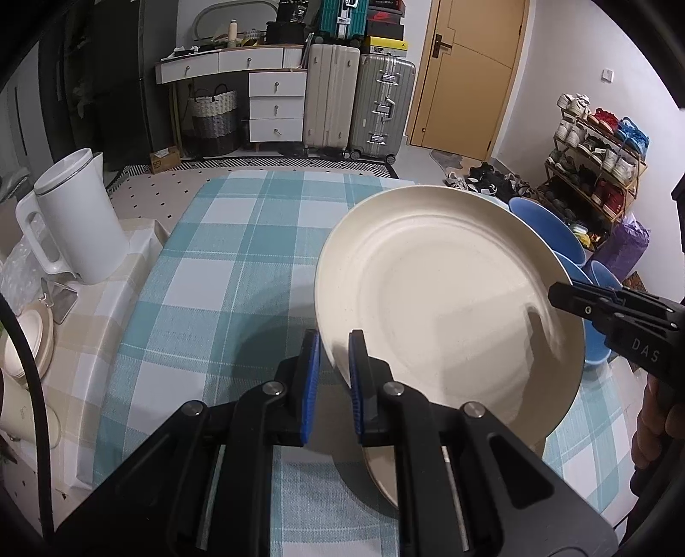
Input: So how far away from us is the surface at <424, 274> in this picture?
Options: 1072 millimetres | 599 millimetres | 187 millimetres | 335 millimetres
Output: 187 millimetres
Input: How far apart are the surface at <193, 421> and the surface at <424, 274> in real space, point to point?
Options: 51 millimetres | 93 millimetres | 318 millimetres | 172 millimetres
Output: 172 millimetres
Input: ok so the surface at <491, 357> and the surface at <433, 136>, which one is further away from the camera in this shot
Options: the surface at <491, 357> | the surface at <433, 136>
Output: the surface at <433, 136>
Input: What's the range from the camera to the surface at <290, 387>?
Options: 36 millimetres | 172 millimetres | 79 millimetres | 374 millimetres
Output: 79 millimetres
Input: Please report the distance between the lens and the surface at <360, 82>.
Options: 828 millimetres | 443 millimetres | 1545 millimetres | 238 millimetres
Output: 1545 millimetres
